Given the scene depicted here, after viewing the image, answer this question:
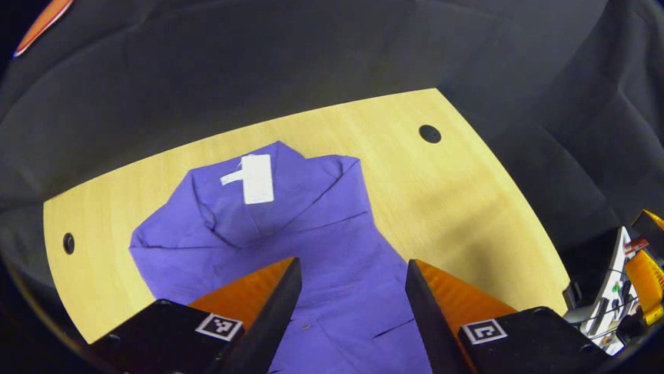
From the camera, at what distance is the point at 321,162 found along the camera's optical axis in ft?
1.50

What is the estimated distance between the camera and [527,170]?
706mm

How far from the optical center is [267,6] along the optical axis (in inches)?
8.15

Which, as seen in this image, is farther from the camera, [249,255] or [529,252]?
[529,252]

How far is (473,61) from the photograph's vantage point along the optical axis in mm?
496

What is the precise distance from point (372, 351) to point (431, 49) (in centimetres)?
63.8

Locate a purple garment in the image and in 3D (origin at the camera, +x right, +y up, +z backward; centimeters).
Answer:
[313,242], at (-3.0, -10.0, -38.5)

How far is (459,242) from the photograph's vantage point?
417 millimetres

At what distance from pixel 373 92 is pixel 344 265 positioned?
1.445 feet

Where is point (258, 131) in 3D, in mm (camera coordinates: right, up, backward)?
(-155, 128, -487)

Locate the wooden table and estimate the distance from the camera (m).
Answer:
(462, 196), 0.467 m

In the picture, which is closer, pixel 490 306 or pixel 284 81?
pixel 490 306

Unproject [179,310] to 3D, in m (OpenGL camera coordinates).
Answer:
(-0.063, -0.058, -0.074)

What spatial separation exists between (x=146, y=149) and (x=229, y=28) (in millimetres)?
329

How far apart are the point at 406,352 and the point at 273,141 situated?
1.646 feet

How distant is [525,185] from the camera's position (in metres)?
0.78

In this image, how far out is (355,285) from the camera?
35.4 cm

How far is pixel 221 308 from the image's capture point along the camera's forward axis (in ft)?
0.29

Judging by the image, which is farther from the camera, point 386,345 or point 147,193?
point 147,193
